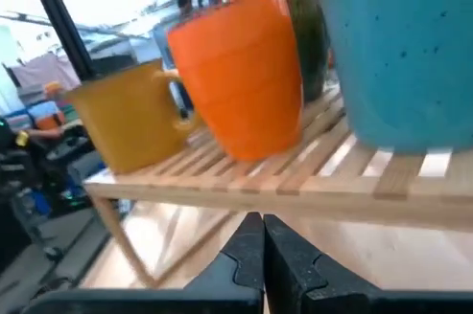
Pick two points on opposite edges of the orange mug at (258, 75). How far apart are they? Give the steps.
Real size ≈ 8.2 cm
Edge pixels: (192, 96), (297, 64)
Size in pixels = √((297 − 192)² + (96 − 64)²) = 110 px
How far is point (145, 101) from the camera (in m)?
0.32
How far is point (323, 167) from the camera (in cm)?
19.1
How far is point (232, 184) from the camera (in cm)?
21.7
